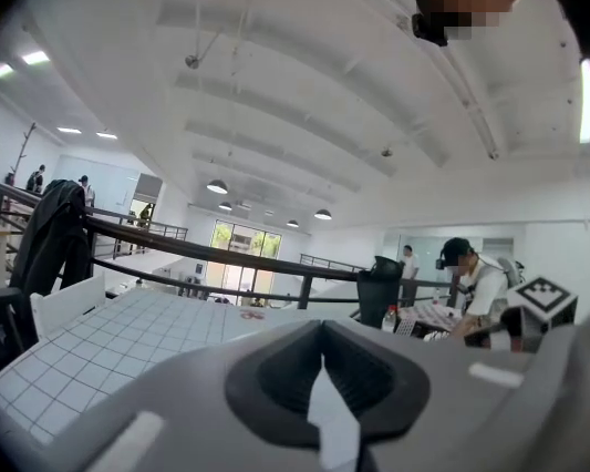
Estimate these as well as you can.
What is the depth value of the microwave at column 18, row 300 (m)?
not found
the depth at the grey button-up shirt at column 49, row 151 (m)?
no grey button-up shirt visible
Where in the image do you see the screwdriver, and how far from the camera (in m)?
not in view
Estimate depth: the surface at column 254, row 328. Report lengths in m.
0.63
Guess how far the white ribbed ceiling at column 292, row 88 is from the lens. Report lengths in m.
2.28
